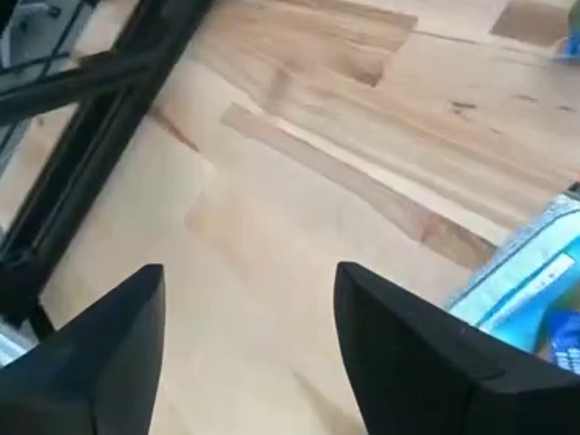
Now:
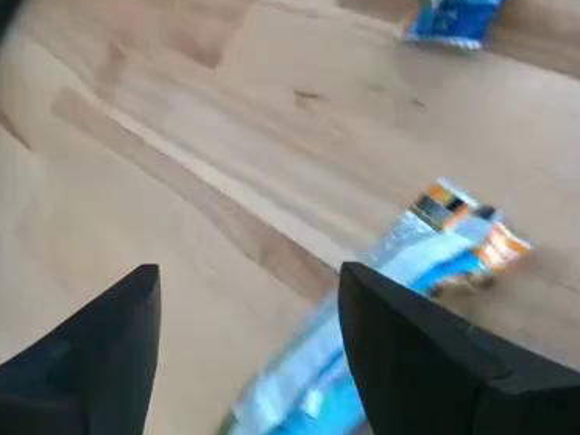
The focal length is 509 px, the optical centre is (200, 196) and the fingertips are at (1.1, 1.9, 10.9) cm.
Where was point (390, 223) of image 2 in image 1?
[544, 204]
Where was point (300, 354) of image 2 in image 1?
[468, 302]
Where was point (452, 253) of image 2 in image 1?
out of view
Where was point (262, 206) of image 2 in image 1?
[423, 195]
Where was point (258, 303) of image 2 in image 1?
[418, 272]
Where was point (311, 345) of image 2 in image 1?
[477, 293]
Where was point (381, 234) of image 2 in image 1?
[536, 212]
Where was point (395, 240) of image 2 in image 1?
[551, 214]
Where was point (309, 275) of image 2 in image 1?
[468, 248]
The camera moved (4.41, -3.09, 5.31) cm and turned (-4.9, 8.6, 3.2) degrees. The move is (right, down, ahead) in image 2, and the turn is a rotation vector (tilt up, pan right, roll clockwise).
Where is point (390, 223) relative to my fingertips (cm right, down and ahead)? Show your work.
In image 1: (544, 204)
Lens distortion: small
With the camera's turn undone = (544, 204) rotated by (4.9, -8.6, -3.2) degrees = (442, 146)
Parallax in y = 146 - 223 = -77 px
Pixels from centre = 146 - 196 = -50 px
Depth = (focal length * move down - pixels from centre * move ahead) / parallax = (509 * (-3.09) - (-50) * 5.31) / (-77) = (-1572.81 - (-265.5)) / (-77) = -1307.31 / (-77) = 17.0 cm
Right of the camera = (x - centre x) * depth / focal length = (390 - 200) * 17.0 / 509 = 6.3 cm
Down from the camera = (y - centre y) * depth / focal length = (223 - 196) * 17.0 / 509 = 0.9 cm
From the fingertips = (right, down, depth) - fingertips = (6.3, 0.9, 17.0) - (1.1, 1.9, 10.9) = (5.2, -1.0, 6.1) cm
Would closing now pinch that exact spot? no
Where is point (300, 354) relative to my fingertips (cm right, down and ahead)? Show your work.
In image 1: (468, 302)
Lens distortion: small
With the camera's turn undone = (468, 302) rotated by (4.9, -8.6, -3.2) degrees = (378, 240)
Parallax in y = 240 - 354 = -114 px
Pixels from centre = 240 - 196 = 44 px
Depth = (focal length * move down - pixels from centre * move ahead) / parallax = (509 * (-3.09) - 44 * 5.31) / (-114) = (-1572.81 - 233.64) / (-114) = -1806.45 / (-114) = 15.8 cm
Right of the camera = (x - centre x) * depth / focal length = (300 - 200) * 15.8 / 509 = 3.1 cm
Down from the camera = (y - centre y) * depth / focal length = (354 - 196) * 15.8 / 509 = 4.9 cm
From the fingertips = (right, down, depth) - fingertips = (3.1, 4.9, 15.8) - (1.1, 1.9, 10.9) = (2.0, 3.0, 4.9) cm
Would closing now pinch that exact spot? no
